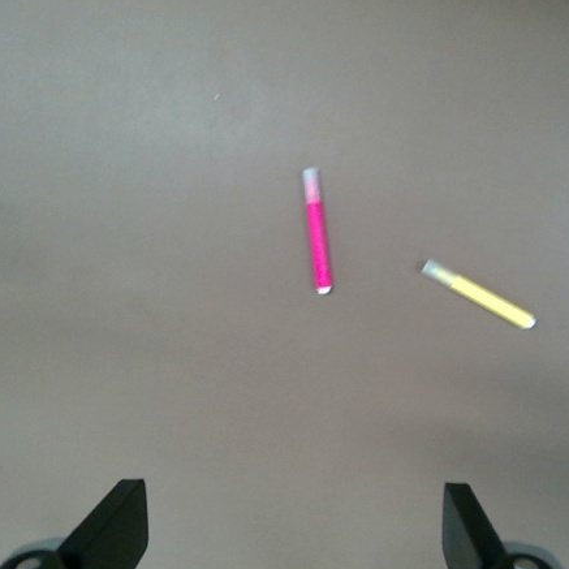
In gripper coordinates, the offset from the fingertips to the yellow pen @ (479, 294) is 6.7 inches to the right, 1.3 inches up and 15.1 inches forward.
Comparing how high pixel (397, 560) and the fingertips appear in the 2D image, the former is lower.
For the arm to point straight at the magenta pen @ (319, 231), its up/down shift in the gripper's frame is 4.0 inches up.
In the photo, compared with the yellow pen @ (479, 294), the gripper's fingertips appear lower.
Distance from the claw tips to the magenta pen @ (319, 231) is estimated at 16.1 inches.
